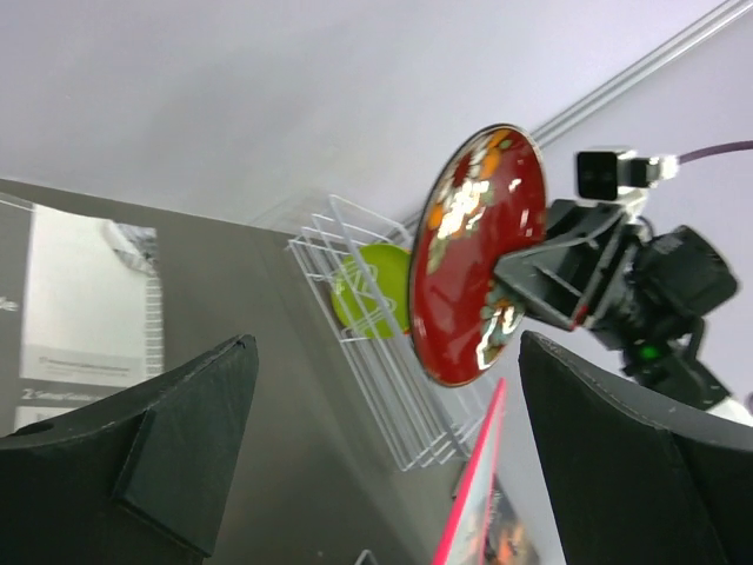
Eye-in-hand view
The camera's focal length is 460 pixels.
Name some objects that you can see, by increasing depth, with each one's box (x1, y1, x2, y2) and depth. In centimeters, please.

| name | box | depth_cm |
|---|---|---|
| green plate | [331, 244, 411, 338] | 71.9 |
| white dish rack | [289, 195, 497, 471] | 76.4 |

